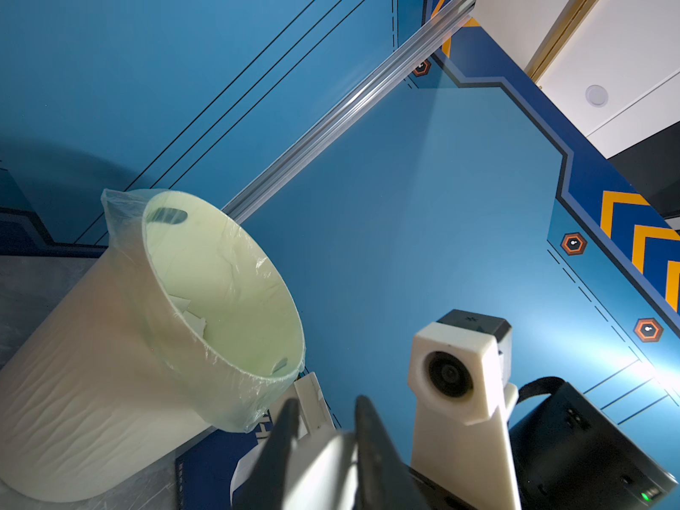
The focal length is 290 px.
Pixel <540, 257> has a depth from the camera of 622 mm.
Of the two, pixel <388, 253> and pixel <187, 208>, the one nearest the camera is pixel <187, 208>.
Pixel <616, 450> lies at roughly 155 mm from the camera.
The range from the camera to pixel <505, 356> is 131 mm.
The camera's distance to pixel <33, 468> comes out to 290 mm.
